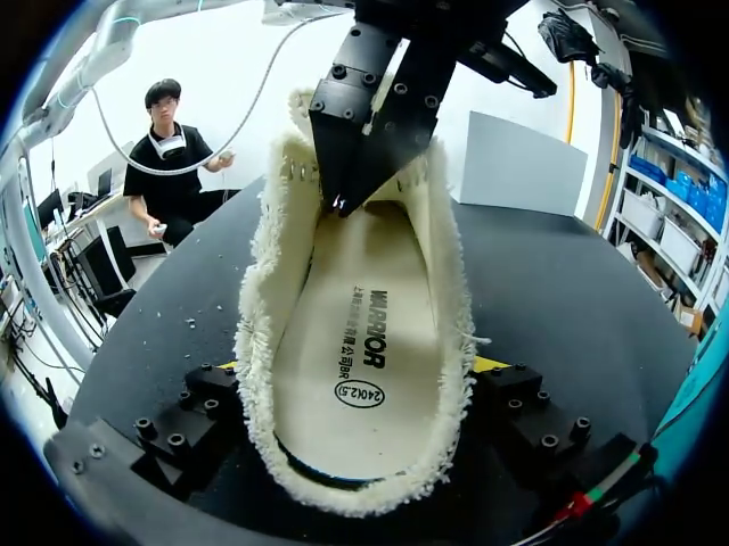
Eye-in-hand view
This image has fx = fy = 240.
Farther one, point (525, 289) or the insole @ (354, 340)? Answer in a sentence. Of point (525, 289) and the insole @ (354, 340), the one with the larger depth is point (525, 289).
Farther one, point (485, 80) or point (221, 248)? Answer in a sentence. Of point (485, 80) and point (221, 248), the one with the larger depth is point (485, 80).
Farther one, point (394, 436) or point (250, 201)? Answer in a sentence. Of point (394, 436) and point (250, 201), the one with the larger depth is point (250, 201).
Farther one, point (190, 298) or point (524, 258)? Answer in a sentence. Of point (190, 298) and point (524, 258), the one with the larger depth is point (524, 258).
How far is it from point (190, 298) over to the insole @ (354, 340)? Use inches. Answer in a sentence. Point (190, 298) and the insole @ (354, 340) are 5.6 in apart.
